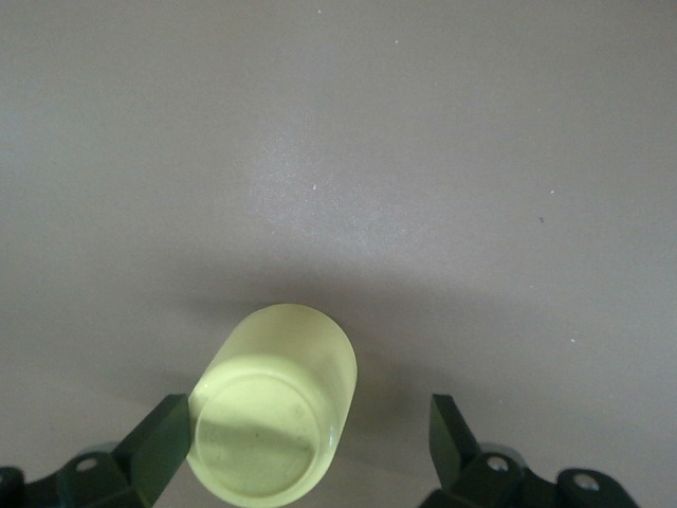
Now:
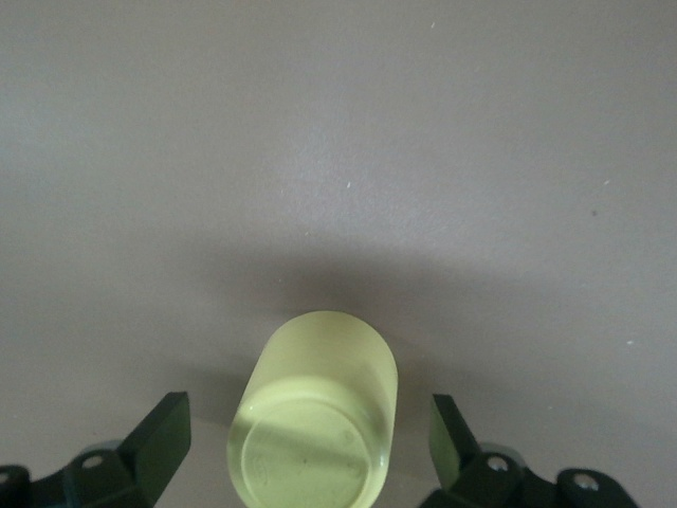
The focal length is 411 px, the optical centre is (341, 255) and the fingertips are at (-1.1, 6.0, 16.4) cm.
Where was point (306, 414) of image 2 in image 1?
[261, 389]
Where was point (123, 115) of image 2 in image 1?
[95, 114]
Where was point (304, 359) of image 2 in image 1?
[263, 341]
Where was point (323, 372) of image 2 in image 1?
[279, 352]
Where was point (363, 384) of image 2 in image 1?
[317, 366]
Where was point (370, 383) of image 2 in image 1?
[326, 366]
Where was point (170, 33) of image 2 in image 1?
[146, 36]
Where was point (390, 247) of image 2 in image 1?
[353, 247]
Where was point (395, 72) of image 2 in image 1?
[360, 83]
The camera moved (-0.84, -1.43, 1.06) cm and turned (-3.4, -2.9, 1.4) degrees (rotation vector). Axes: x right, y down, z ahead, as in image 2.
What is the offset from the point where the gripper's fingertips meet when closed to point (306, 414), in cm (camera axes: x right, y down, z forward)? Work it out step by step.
Same point in image 1: (261, 389)
Lens distortion: small
With the camera's turn undone = (261, 389) rotated by (3.4, 2.9, -1.4) degrees = (287, 363)
Parallax in y = 363 - 414 = -51 px
Pixels from centre = 363 - 255 = 108 px
Depth = (focal length * move down - pixels from centre * move ahead) / parallax = (411 * (-1.43) - 108 * 1.06) / (-51) = (-587.73 - 114.48) / (-51) = -702.21 / (-51) = 13.8 cm
Right of the camera = (x - centre x) * depth / focal length = (306 - 341) * 13.8 / 411 = -1.2 cm
Down from the camera = (y - centre y) * depth / focal length = (414 - 255) * 13.8 / 411 = 5.3 cm
Offset = (right, down, depth) - fingertips = (-1.2, 5.3, 13.8) - (-1.1, 6.0, 16.4) = (-0.1, -0.7, -2.6) cm
If I closed now, would that point be between the fingertips? yes
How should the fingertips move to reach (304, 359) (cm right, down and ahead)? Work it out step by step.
Same point in image 1: (263, 341)
Lens distortion: small
With the camera's turn undone = (263, 341) rotated by (3.4, 2.9, -1.4) degrees = (287, 317)
Parallax in y = 317 - 359 = -42 px
Pixels from centre = 317 - 255 = 62 px
Depth = (focal length * move down - pixels from centre * move ahead) / parallax = (411 * (-1.43) - 62 * 1.06) / (-42) = (-587.73 - 65.72) / (-42) = -653.45 / (-42) = 15.6 cm
Right of the camera = (x - centre x) * depth / focal length = (304 - 341) * 15.6 / 411 = -1.4 cm
Down from the camera = (y - centre y) * depth / focal length = (359 - 255) * 15.6 / 411 = 3.9 cm
Offset = (right, down, depth) - fingertips = (-1.4, 3.9, 15.6) - (-1.1, 6.0, 16.4) = (-0.3, -2.1, -0.8) cm
If I closed now, would that point be between the fingertips? no
